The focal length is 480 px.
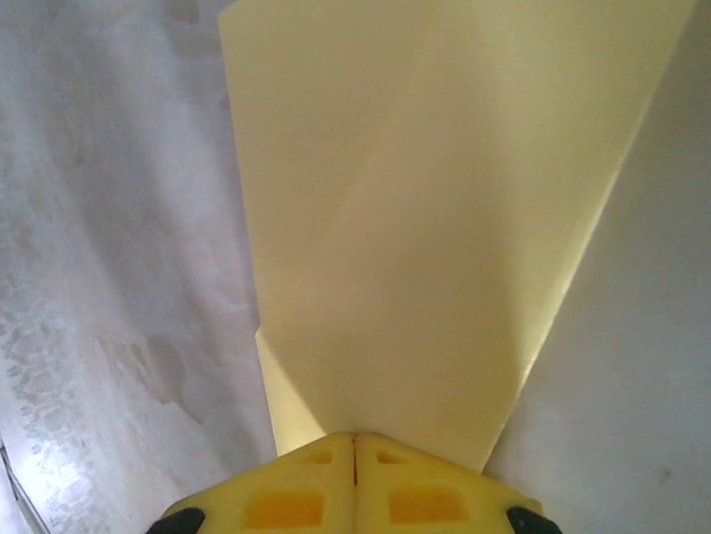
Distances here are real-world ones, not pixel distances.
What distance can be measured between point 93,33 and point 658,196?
0.467ft

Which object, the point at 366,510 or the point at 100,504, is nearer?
the point at 366,510

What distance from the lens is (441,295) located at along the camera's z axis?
0.072 m

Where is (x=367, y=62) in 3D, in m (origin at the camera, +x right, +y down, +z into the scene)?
(0.002, -0.031, 0.072)

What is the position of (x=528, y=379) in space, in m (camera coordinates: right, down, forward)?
(0.024, 0.016, 0.065)

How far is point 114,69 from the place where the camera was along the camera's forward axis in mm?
126

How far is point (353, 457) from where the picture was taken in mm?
78

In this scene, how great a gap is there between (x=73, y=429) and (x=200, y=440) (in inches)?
6.97

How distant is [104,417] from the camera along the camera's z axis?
8.60 inches

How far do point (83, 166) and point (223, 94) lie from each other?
89mm

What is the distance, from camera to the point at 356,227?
8.1 centimetres

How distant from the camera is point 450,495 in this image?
0.069m

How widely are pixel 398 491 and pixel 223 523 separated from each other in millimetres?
25

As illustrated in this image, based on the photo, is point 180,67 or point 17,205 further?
point 17,205

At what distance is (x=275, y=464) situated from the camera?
76mm

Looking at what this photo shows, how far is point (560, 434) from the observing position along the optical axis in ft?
0.208

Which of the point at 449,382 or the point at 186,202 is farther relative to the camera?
the point at 186,202

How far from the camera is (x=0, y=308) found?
0.341m

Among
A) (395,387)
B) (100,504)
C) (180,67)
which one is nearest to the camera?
(395,387)

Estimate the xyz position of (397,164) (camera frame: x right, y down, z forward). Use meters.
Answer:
(0.006, -0.015, 0.072)

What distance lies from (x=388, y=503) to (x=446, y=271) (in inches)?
1.35

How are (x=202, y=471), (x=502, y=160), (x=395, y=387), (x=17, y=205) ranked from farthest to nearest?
(x=17, y=205) → (x=202, y=471) → (x=395, y=387) → (x=502, y=160)

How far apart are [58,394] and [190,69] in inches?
10.05
